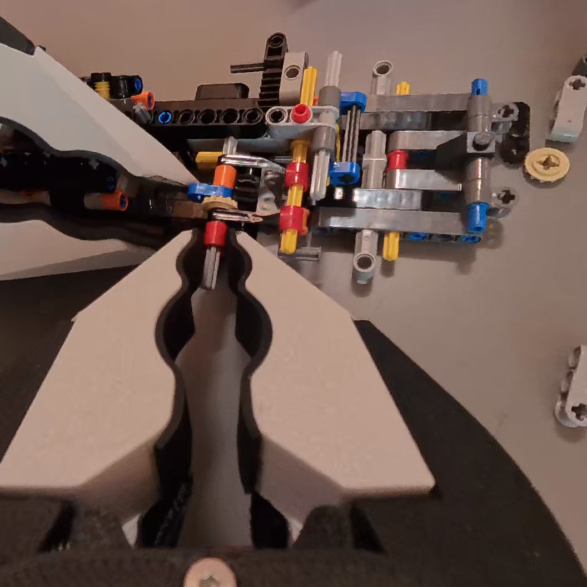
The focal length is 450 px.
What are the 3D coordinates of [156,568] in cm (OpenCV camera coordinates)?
(-1.6, 3.1, 5.0)

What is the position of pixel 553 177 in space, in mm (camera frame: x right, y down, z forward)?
(84, -39, 167)

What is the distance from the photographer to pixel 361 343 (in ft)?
0.307

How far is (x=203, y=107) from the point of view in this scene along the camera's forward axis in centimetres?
15.9

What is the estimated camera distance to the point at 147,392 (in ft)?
0.247

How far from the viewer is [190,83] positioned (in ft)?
0.651

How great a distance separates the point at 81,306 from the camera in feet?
0.557

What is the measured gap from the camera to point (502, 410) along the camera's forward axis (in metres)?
0.150

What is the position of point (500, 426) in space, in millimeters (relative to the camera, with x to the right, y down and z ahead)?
(59, 39, 149)

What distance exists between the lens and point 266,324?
9.6 cm

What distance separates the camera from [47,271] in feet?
0.430

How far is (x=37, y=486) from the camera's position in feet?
0.192
